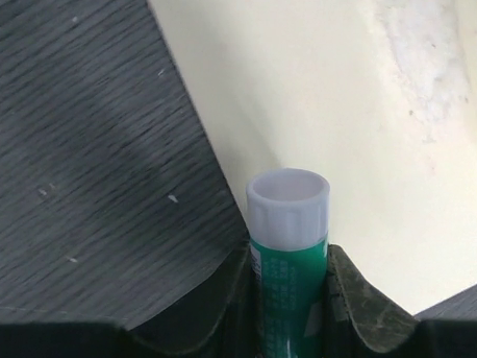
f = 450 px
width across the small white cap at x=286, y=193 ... 1.8 cm
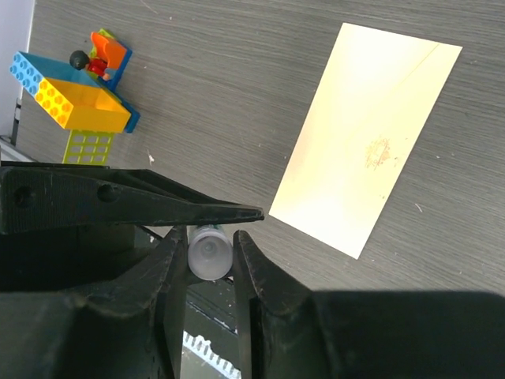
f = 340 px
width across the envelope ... 11.0 cm
